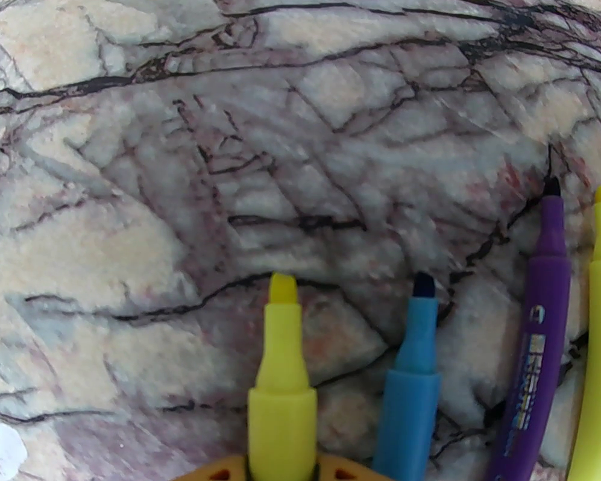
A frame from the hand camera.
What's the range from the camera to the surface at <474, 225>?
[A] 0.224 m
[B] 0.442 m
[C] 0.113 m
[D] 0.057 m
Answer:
[C] 0.113 m
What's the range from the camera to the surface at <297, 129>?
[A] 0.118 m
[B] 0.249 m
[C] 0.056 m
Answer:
[A] 0.118 m
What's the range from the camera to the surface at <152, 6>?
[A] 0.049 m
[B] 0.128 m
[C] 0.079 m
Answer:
[B] 0.128 m
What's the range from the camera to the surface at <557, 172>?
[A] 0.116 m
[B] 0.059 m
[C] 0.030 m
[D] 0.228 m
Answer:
[A] 0.116 m
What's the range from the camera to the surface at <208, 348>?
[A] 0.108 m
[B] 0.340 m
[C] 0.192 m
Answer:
[A] 0.108 m
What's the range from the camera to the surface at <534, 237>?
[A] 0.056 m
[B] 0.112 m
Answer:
[B] 0.112 m
